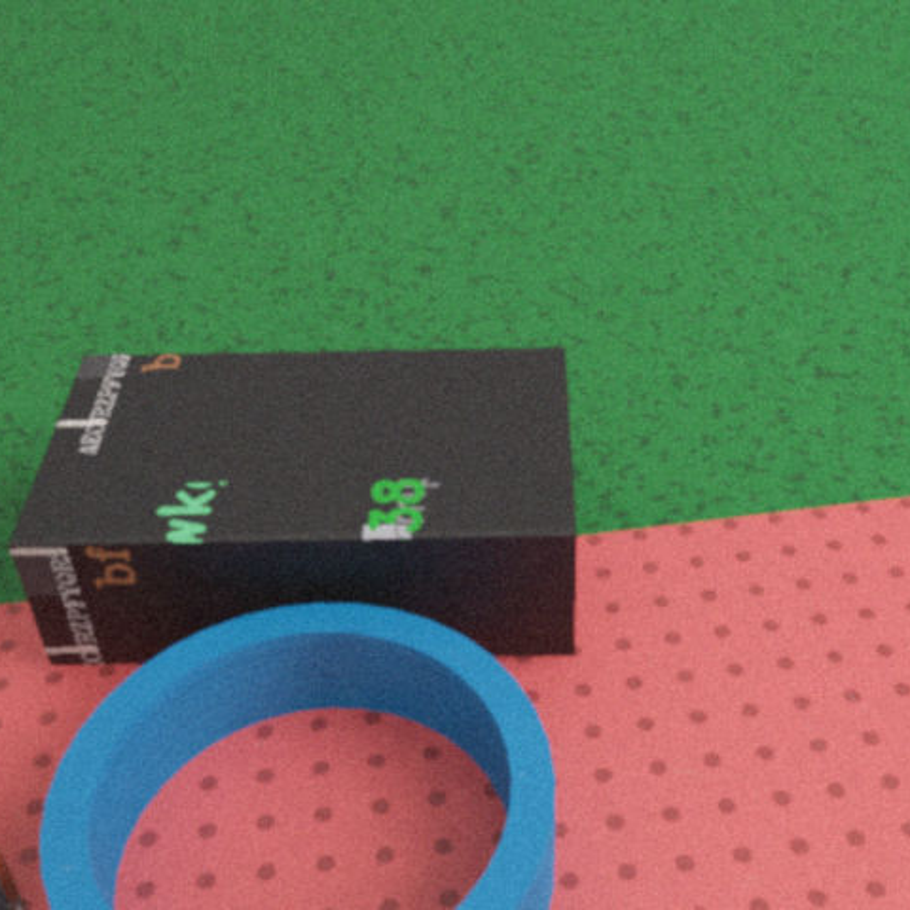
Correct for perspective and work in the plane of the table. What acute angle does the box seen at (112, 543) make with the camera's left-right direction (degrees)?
2
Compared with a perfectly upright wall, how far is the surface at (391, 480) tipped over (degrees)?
90
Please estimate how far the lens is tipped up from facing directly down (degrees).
50
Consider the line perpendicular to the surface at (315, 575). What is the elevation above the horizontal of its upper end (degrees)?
0
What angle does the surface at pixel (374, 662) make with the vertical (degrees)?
0
